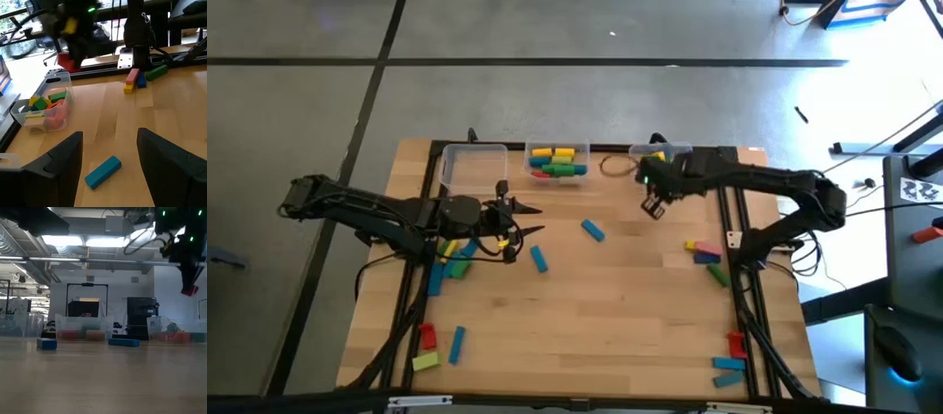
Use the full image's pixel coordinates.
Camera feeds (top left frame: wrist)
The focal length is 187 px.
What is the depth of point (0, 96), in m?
2.764
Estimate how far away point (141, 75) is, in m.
0.589
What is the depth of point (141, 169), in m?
0.355
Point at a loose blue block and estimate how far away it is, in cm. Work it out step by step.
Pixel: (103, 171)
Endpoints: (87, 184), (118, 159)
Size in pixels = √((118 - 87)² + (184 - 159)²) = 40 px
Actual size ≈ 7.7 cm
Distance from the camera = focal length · actual size / size in pixels = 187 · 7.7 / 40 = 36.0 cm
